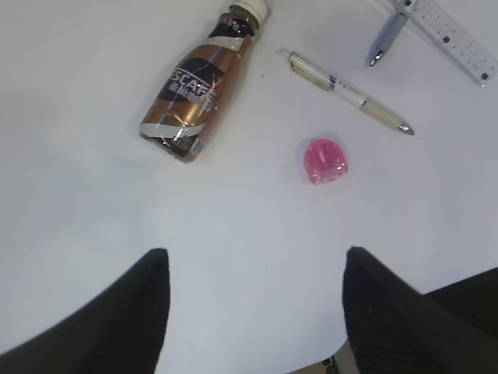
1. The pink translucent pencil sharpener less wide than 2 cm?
no
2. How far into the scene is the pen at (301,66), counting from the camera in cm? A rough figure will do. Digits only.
37
